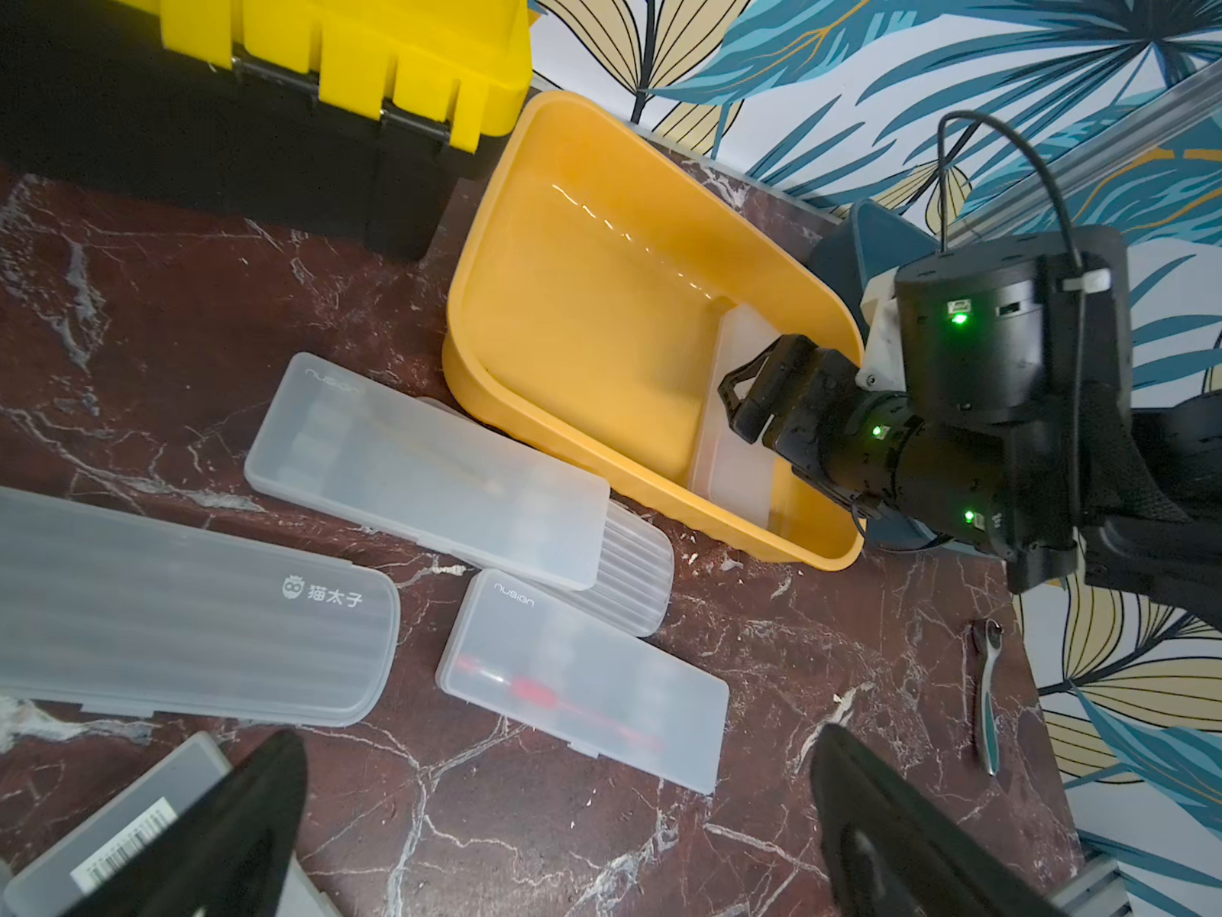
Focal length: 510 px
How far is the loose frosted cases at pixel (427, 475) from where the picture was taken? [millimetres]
281
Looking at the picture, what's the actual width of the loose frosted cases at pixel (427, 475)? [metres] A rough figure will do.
0.07
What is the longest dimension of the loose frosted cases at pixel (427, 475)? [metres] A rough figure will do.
0.19
